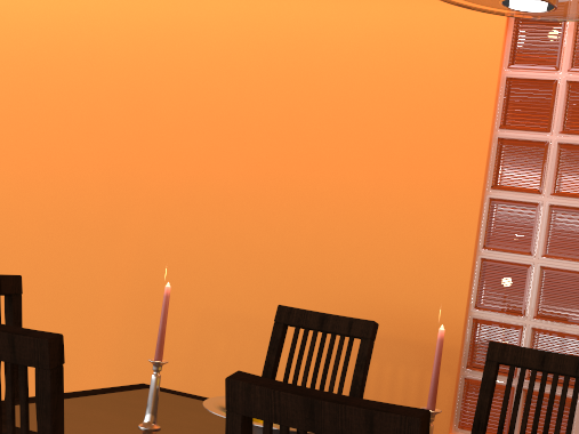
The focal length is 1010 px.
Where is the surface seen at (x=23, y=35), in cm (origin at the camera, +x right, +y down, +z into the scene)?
(-96, -65, 378)

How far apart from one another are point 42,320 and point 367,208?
1.31m

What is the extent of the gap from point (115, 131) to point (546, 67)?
4.92ft

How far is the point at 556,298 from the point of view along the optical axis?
2.80m

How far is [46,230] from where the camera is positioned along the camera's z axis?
3663 mm

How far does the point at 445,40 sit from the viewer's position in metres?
3.00

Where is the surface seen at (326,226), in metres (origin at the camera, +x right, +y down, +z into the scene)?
(0.11, 0.03, 3.14)

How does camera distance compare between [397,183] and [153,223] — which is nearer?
[397,183]

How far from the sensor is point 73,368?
11.7 feet

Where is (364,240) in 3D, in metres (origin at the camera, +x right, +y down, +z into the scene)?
(0.23, 0.07, 3.07)

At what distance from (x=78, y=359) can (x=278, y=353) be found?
1.19m

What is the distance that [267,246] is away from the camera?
3.23 meters

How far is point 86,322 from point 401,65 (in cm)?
142

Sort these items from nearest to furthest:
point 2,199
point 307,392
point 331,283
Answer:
point 307,392 → point 331,283 → point 2,199

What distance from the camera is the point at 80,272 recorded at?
358 cm

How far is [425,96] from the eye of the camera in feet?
9.89

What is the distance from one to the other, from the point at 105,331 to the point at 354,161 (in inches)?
42.5

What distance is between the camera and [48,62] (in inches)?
146

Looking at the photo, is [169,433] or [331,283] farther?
[331,283]

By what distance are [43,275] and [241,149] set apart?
0.91 metres

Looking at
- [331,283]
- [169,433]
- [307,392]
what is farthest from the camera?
[331,283]

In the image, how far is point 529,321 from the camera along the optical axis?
9.31 ft
